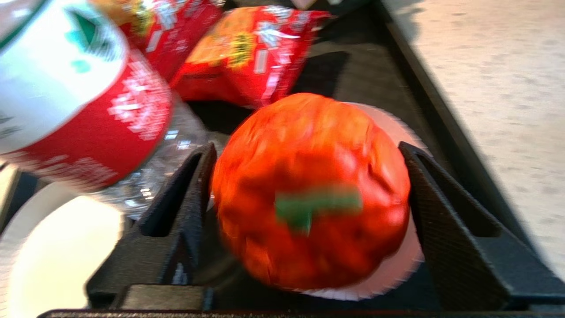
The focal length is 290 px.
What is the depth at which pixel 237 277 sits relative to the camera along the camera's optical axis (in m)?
0.165

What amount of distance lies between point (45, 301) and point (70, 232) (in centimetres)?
4.7

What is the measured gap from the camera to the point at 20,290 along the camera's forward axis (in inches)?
7.66

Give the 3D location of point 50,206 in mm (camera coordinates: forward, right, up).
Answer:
(228, -187, -39)

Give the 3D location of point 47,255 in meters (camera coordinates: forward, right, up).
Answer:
(0.206, -0.172, -0.070)

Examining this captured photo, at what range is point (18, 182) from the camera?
0.242 meters

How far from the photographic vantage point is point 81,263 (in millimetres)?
195

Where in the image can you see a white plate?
[397, 274]

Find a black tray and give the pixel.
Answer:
[441, 111]

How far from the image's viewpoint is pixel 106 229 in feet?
0.666

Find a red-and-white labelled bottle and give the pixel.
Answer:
(80, 88)

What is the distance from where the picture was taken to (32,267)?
8.01 inches

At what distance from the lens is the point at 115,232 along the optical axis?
0.199m

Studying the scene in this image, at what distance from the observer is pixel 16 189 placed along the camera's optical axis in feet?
0.786
